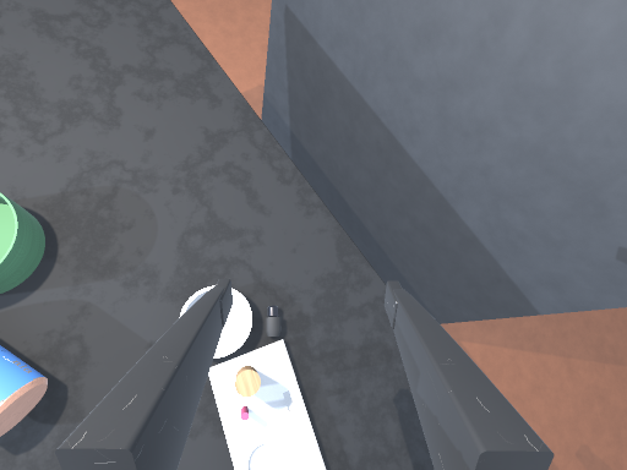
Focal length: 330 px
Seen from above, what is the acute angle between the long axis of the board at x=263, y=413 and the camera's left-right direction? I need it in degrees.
69
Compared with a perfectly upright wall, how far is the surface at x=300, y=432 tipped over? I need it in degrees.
90
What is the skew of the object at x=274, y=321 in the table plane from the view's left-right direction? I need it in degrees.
87
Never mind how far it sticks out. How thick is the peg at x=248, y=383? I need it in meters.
0.025
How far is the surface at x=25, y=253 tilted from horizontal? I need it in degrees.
88
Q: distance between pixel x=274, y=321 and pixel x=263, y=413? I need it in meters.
0.100
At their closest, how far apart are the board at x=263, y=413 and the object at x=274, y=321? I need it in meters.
0.005
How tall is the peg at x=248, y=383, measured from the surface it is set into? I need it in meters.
0.058
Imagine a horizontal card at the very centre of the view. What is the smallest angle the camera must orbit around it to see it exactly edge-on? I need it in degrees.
69
